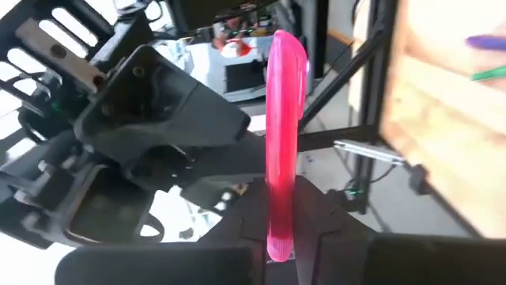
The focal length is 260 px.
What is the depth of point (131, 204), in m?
0.151
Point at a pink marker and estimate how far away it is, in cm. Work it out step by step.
Pixel: (287, 55)
Endpoints: (266, 145), (297, 146)
Size in pixels = sqrt((297 - 266)^2 + (146 - 145)^2) = 31 px
True size ≈ 1.1 cm
Distance from the camera = focal length * true size / size in pixels = 260 * 1.1 / 31 = 9.2 cm
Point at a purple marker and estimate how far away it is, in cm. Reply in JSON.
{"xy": [492, 43], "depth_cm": 30.6}
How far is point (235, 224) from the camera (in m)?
0.065
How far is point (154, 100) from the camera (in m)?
0.134
